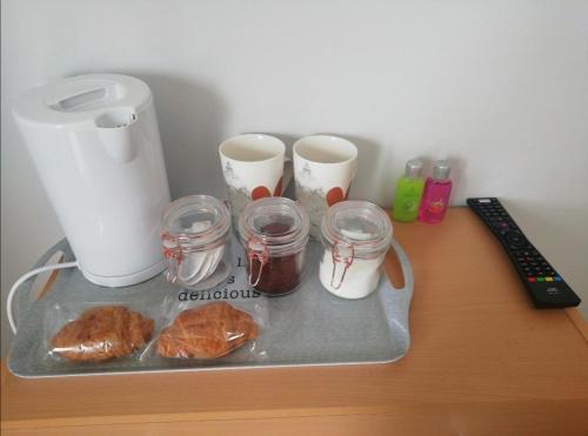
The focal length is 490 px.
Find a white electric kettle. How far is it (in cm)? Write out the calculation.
Pixel: (101, 170)
Endpoints: (75, 76), (132, 283)
Size in the image = √((132 - 75)² + (283 - 76)²) = 215 px
Real size ≈ 20.7 cm
Distance = focal length × real size / size in the image = 490 × 20.7 / 215 = 47.2 cm
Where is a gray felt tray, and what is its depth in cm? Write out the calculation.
Pixel: (276, 342)
Endpoints: (19, 324), (407, 317)
Size in the image = √((407 - 19)² + (324 - 317)²) = 388 px
Real size ≈ 40.5 cm
Distance = focal length × real size / size in the image = 490 × 40.5 / 388 = 51.1 cm
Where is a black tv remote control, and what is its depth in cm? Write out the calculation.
Pixel: (525, 257)
Endpoints: (479, 199), (563, 307)
Size in the image = √((563 - 479)² + (307 - 199)²) = 137 px
Real size ≈ 16.0 cm
Distance = focal length × real size / size in the image = 490 × 16.0 / 137 = 57.2 cm
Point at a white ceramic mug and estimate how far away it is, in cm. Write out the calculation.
Pixel: (322, 174)
Endpoints: (312, 235), (329, 135)
Size in the image = √((329 - 312)² + (235 - 135)²) = 101 px
Real size ≈ 11.6 cm
Distance = focal length × real size / size in the image = 490 × 11.6 / 101 = 56.3 cm
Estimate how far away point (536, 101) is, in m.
0.590
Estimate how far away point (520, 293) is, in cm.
55.3
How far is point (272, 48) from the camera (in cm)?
54.0
